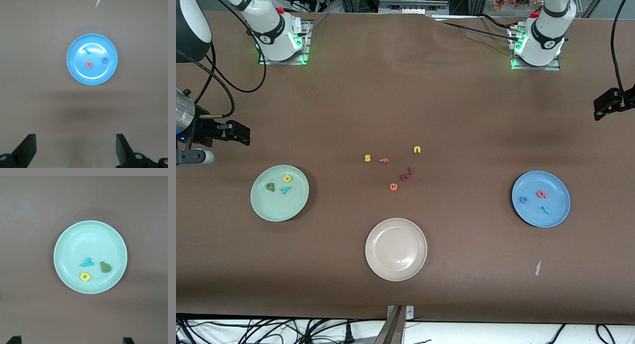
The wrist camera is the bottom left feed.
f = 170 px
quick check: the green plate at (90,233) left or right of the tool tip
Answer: For alignment with the green plate at (90,233), the direction of travel is right.
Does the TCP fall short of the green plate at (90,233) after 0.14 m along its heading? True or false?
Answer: true
